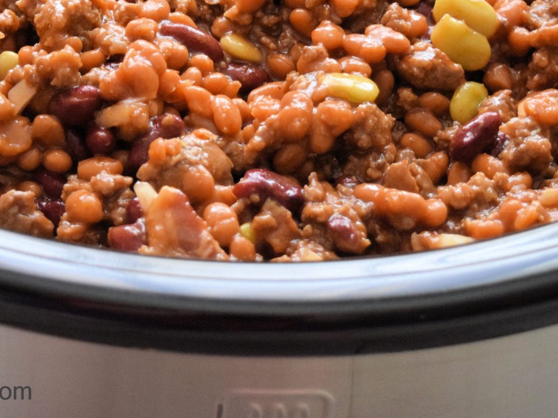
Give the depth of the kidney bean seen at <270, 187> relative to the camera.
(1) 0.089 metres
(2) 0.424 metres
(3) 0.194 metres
(2) 0.424 metres

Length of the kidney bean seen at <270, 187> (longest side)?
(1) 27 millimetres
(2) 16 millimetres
(2) 16 millimetres

